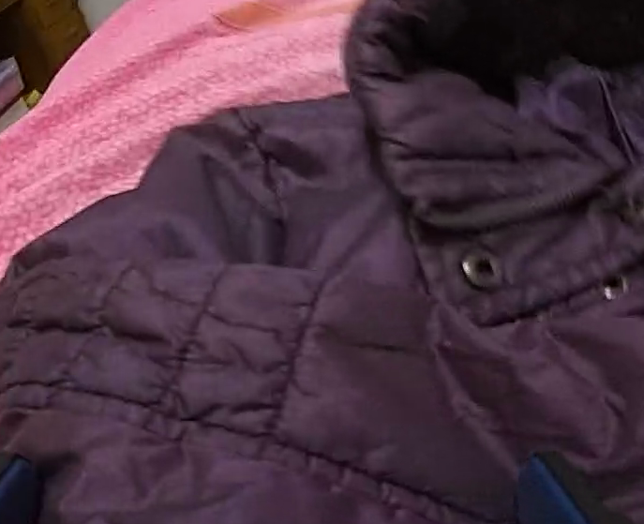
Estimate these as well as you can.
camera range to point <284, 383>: 11.8 centimetres
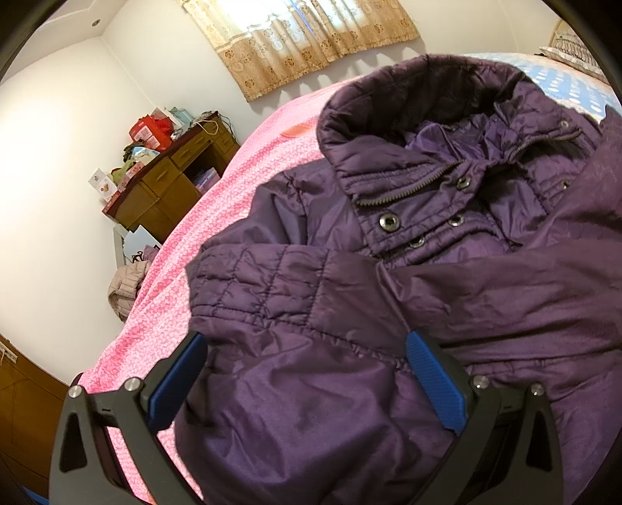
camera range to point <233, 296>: 12.7 centimetres
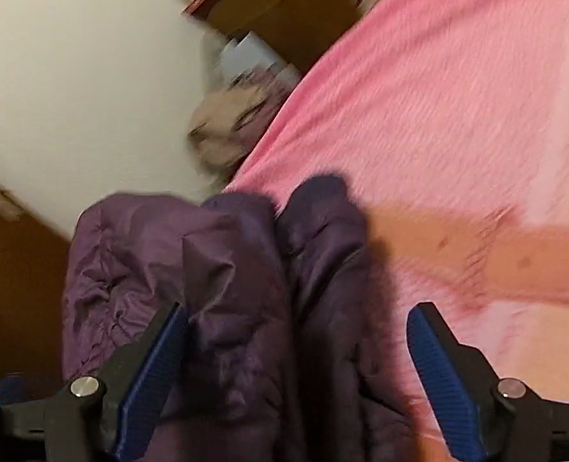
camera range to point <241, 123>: 152.9 centimetres
